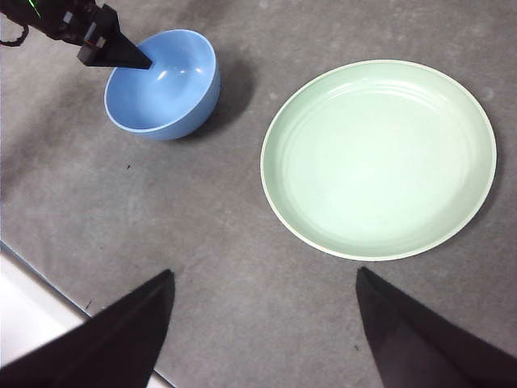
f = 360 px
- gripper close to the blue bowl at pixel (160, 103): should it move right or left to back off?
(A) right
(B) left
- A
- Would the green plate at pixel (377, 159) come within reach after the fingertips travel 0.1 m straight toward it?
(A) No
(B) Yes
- A
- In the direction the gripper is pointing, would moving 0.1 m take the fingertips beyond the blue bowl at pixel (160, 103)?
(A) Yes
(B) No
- B
